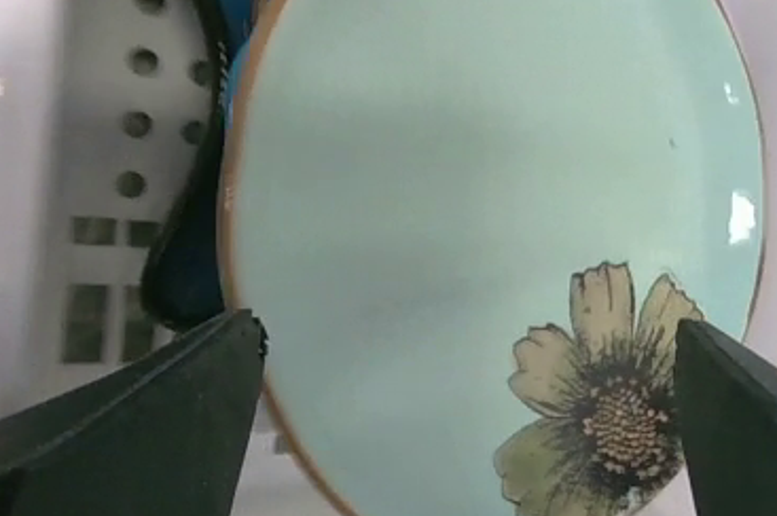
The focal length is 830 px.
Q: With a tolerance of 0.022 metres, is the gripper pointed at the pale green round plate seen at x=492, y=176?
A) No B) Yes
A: A
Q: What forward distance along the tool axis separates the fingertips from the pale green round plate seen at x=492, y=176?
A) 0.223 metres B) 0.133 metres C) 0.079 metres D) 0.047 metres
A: C
